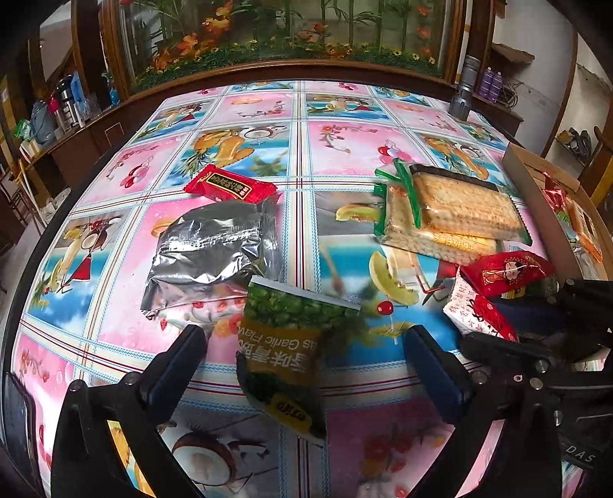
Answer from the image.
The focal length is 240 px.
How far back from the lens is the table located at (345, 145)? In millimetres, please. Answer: Approx. 226 millimetres
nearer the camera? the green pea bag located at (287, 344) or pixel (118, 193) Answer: The green pea bag located at (287, 344)
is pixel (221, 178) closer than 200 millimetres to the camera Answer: Yes
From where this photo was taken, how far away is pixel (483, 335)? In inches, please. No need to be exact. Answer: Approx. 4 inches
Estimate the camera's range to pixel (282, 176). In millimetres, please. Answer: Approx. 192 millimetres
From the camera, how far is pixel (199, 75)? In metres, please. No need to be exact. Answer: Approx. 0.78 metres
